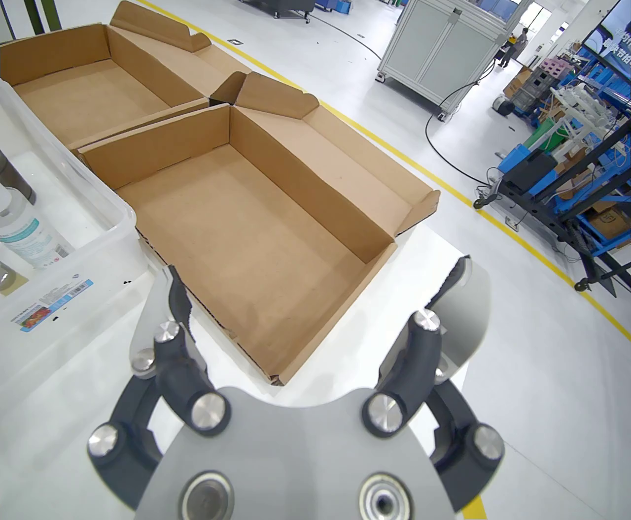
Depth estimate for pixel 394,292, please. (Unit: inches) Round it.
14 in

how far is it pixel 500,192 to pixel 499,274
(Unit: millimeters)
630 mm

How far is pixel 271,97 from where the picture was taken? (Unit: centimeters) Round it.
41 cm

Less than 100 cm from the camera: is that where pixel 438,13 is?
no

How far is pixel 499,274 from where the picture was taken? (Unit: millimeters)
1374 mm

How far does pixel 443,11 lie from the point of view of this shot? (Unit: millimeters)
1920 mm

